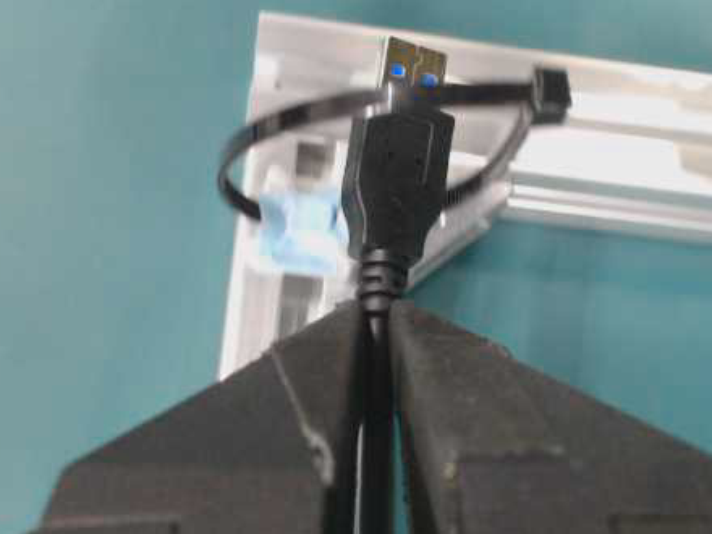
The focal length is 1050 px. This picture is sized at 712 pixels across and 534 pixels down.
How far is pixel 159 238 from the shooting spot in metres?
0.23

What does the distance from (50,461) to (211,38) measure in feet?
0.35

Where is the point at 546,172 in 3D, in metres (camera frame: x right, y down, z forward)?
(0.040, -0.020, 0.222)

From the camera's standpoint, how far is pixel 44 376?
222mm

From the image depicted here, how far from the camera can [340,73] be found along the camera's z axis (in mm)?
222

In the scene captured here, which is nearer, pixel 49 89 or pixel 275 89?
pixel 275 89

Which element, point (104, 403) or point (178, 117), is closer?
point (104, 403)

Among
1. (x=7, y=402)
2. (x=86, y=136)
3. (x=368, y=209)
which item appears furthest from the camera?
(x=86, y=136)

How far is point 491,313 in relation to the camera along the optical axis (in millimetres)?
239

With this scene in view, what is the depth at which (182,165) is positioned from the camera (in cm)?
24.1

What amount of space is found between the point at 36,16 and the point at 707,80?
0.15 meters

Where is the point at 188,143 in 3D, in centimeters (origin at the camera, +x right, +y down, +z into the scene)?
(-3.9, -2.8, 24.3)

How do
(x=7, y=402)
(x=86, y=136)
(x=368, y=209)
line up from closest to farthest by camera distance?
(x=368, y=209), (x=7, y=402), (x=86, y=136)

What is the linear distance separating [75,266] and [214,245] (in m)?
0.03

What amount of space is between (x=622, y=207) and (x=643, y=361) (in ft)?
0.12

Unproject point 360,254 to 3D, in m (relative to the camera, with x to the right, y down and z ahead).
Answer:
(0.001, -0.002, 0.163)

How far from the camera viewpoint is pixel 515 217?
9.61 inches

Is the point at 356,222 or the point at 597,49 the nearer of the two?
the point at 356,222

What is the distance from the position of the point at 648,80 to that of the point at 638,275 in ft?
0.15

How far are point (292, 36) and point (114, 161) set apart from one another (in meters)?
0.05

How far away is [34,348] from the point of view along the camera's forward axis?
0.22 m

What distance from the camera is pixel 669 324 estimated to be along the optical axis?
0.24 meters

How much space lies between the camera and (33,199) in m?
0.23
